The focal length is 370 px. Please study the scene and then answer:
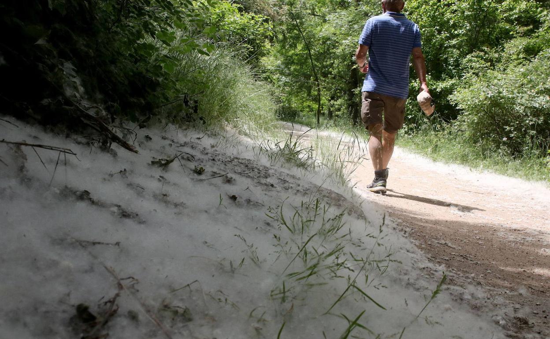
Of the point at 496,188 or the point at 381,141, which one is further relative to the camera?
the point at 496,188

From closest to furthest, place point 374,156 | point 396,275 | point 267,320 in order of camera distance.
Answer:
point 267,320
point 396,275
point 374,156

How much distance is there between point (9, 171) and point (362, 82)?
1541 centimetres

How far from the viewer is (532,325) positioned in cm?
165

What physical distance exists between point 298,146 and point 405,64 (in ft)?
5.03

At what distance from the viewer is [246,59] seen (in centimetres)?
746

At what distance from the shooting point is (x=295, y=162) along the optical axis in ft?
11.5

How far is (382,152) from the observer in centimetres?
423

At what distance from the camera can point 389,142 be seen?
4301mm

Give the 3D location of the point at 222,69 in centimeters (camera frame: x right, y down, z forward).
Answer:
(-70, -135, 500)

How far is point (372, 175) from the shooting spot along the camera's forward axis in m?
5.68

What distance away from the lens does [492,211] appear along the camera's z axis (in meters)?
4.10

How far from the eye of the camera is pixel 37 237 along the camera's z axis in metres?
1.18

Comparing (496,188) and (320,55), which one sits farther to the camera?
(320,55)

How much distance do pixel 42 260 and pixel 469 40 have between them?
13.3 metres

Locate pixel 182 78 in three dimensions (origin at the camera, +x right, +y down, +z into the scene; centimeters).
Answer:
(-92, -91, 369)

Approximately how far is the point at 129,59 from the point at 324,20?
57.0ft

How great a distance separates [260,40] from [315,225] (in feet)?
40.9

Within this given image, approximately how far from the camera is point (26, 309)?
0.95 metres

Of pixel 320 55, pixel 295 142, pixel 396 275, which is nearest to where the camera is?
pixel 396 275

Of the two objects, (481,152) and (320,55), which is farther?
(320,55)

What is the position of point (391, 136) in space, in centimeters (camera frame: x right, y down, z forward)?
(135, -39, 430)

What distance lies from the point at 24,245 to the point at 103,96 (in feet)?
4.54
